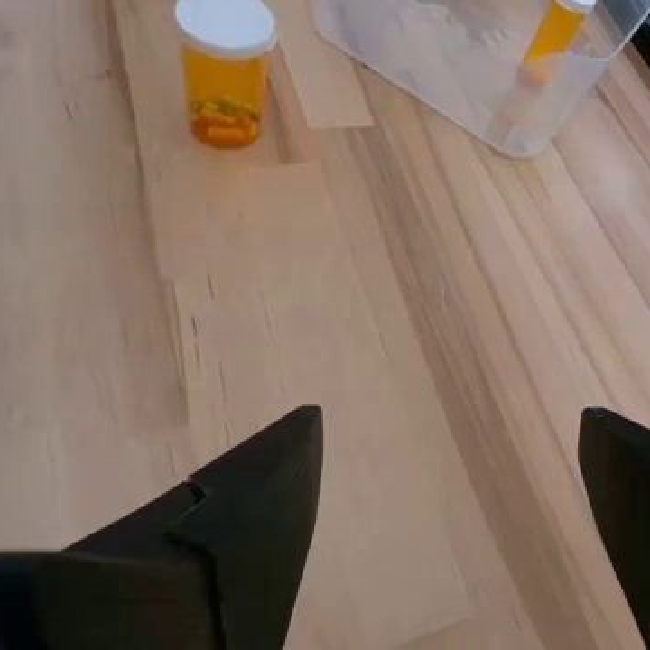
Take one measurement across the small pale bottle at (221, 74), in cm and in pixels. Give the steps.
True size: about 4.0 cm
Endpoints: (183, 74), (266, 74)
Size in the image = 266 - 183 = 83 px
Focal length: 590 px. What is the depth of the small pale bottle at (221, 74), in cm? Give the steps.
Distance = focal length * true size / size in the image = 590 * 4.0 / 83 = 28.4 cm
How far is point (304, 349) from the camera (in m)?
0.27
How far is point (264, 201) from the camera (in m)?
0.31
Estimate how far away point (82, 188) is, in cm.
28.3
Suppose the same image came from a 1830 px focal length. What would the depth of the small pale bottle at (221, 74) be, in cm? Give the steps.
Distance = focal length * true size / size in the image = 1830 * 4.0 / 83 = 88.2 cm
